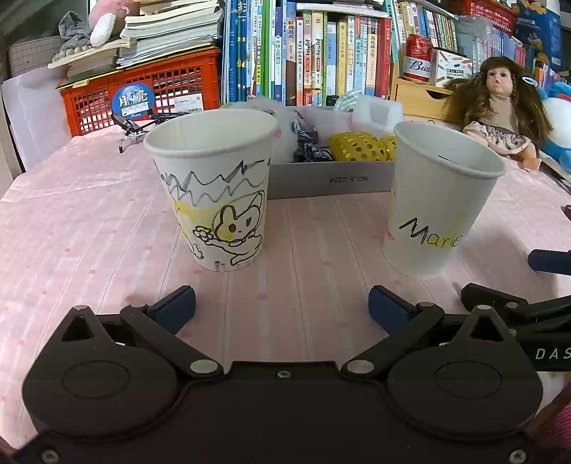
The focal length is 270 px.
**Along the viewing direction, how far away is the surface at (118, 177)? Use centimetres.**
28.4

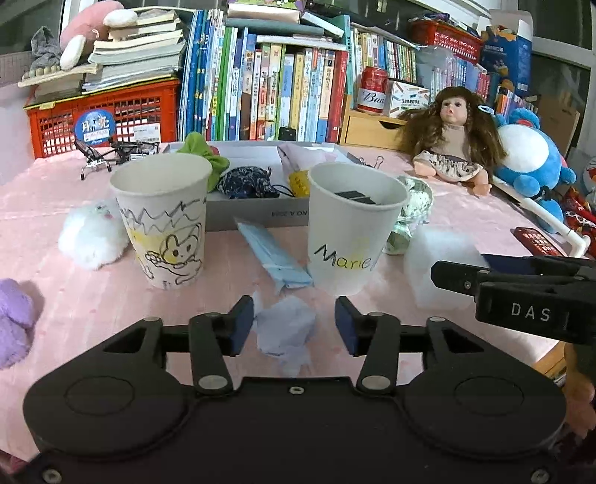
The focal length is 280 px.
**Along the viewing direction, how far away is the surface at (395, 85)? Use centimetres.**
57.2

